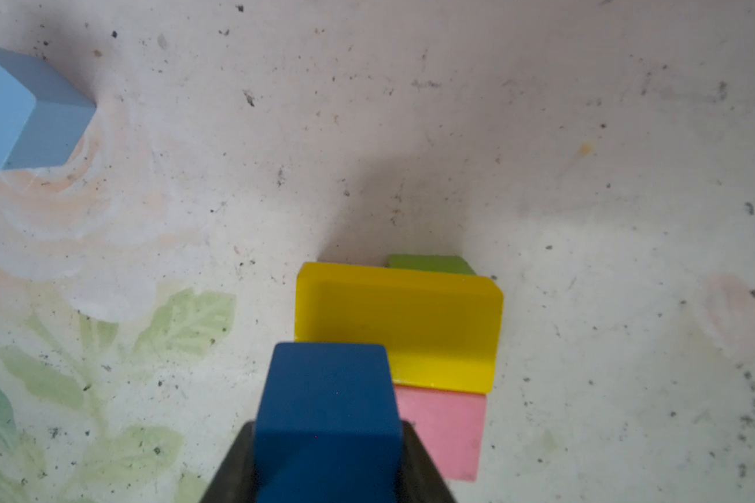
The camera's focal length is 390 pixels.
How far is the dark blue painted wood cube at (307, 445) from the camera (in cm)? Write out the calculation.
Physical span ≈ 2.9 cm
Edge pixels: (254, 445), (401, 445)
Span in the image = 401 − 254 = 147 px
Depth = focal length × physical span ÷ span in the image = 390 × 2.9 ÷ 147 = 7.7 cm
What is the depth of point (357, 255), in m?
0.158
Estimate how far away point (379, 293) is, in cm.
11.5
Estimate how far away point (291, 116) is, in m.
0.151
